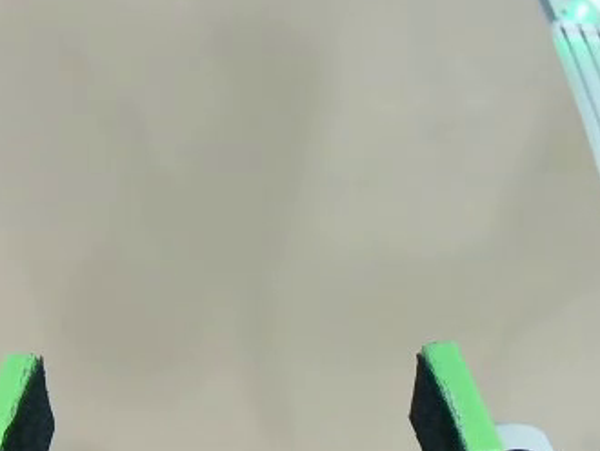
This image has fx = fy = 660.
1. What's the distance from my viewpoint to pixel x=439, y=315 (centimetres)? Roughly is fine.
About 41 centimetres.
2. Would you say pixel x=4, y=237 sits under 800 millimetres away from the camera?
Yes
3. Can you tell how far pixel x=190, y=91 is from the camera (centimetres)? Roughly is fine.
Pixel x=190, y=91 sits about 47 centimetres away.
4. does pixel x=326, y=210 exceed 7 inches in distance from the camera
Yes
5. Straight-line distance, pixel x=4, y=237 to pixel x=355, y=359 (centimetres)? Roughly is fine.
Around 23 centimetres.
